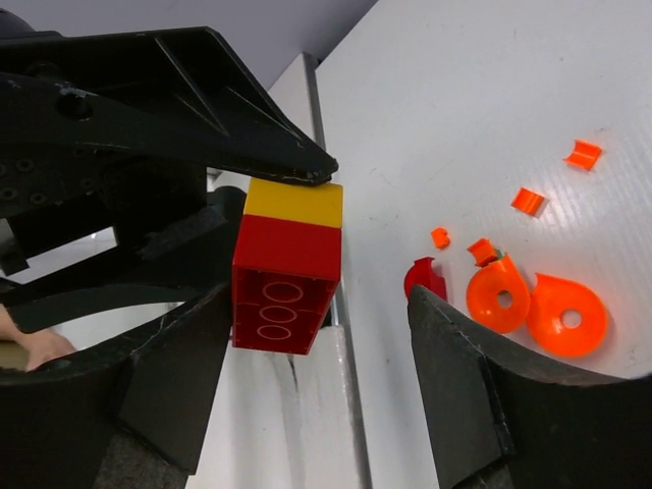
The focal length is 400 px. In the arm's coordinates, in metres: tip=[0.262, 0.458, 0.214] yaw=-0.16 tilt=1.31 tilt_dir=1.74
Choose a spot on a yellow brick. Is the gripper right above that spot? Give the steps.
Yellow brick: pixel (270, 199)
Spot straight below the gripper: (319, 292)
Error right in the image ≈ 0.013 m (as if seen from straight overhead; perspective puts the point's pixel left of the landing spot)
Error up in the image ≈ 0.025 m
Image right, in the arm's axes = (cos(yaw), sin(yaw)) = (cos(-0.16), sin(-0.16)) = (0.987, -0.159)
Image up, in the arm's axes = (-sin(yaw), cos(yaw)) = (0.159, 0.987)
Move = error right × image right + error up × image up = 0.013 × (0.987, -0.159) + 0.025 × (0.159, 0.987) = (0.017, 0.023) m
Goal = tip + move = (0.262, 0.458) + (0.017, 0.023) = (0.279, 0.481) m
Length of the move = √(0.017² + 0.023²) = 0.029 m
Lined up (within 0.02 m)? 0.029 ≥ 0.02, so no
